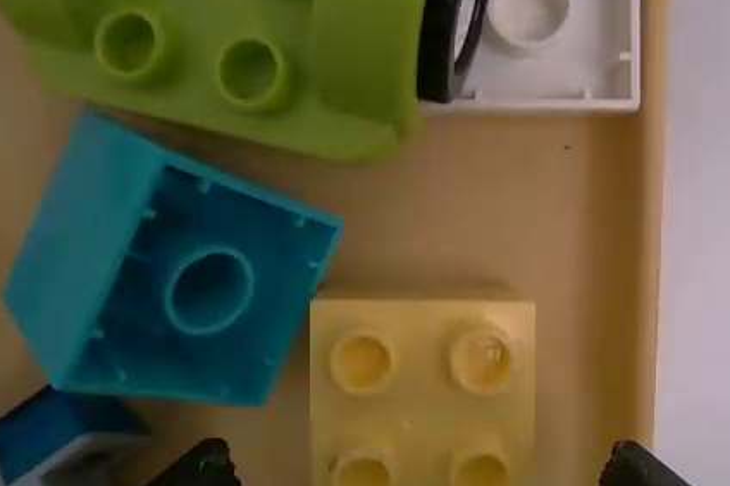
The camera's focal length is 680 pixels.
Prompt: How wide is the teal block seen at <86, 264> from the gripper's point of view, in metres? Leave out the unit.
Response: 0.042

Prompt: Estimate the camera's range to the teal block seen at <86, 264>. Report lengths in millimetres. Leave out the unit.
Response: 86

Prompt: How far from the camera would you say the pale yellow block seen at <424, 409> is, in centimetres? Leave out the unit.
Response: 9.6

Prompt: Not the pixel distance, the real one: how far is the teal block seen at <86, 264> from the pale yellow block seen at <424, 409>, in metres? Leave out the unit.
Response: 0.049

